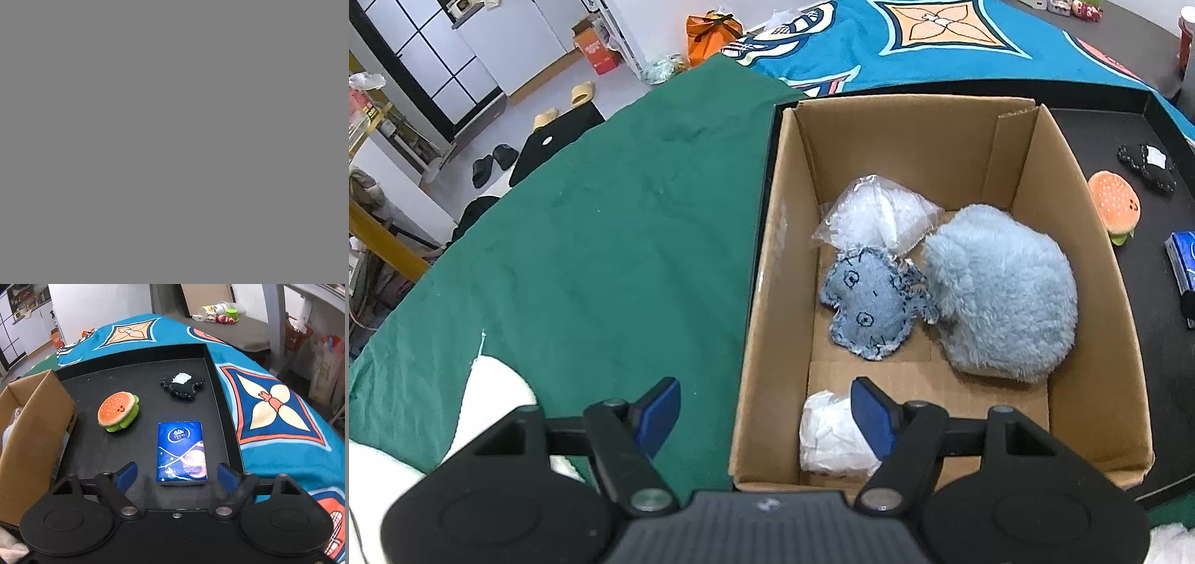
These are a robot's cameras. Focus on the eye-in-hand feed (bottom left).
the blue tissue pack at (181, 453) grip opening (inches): 1.6
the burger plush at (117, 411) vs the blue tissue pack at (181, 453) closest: blue tissue pack
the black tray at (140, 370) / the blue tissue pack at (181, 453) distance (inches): 8.0
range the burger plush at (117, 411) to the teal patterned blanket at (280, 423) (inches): 8.8
